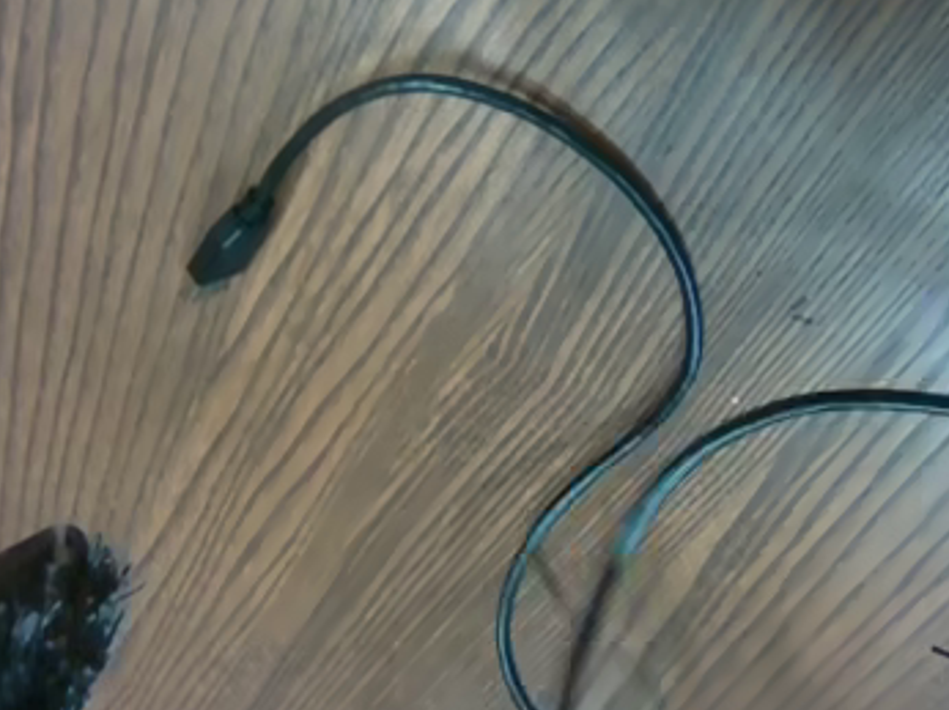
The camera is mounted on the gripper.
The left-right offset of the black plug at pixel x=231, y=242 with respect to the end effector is 10.2 cm left.
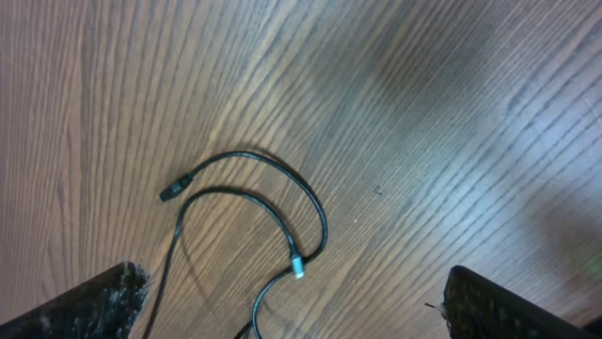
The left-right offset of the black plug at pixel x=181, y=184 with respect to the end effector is 10.8 cm left.
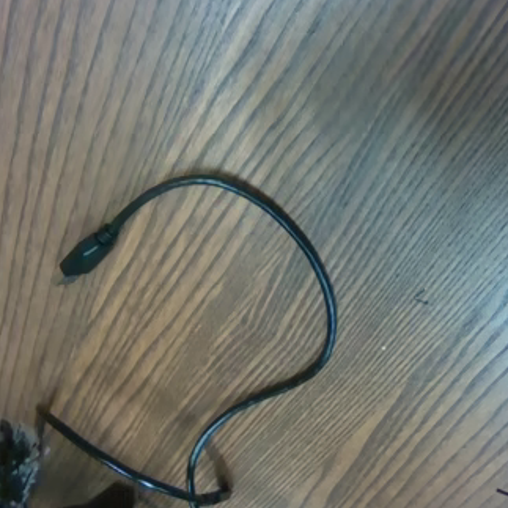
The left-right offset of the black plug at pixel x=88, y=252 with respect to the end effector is 10.5 cm left.
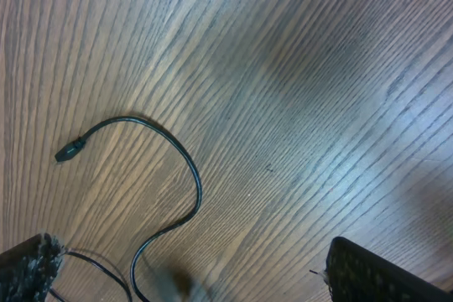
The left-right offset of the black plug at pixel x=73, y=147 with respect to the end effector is 12.7 cm left.
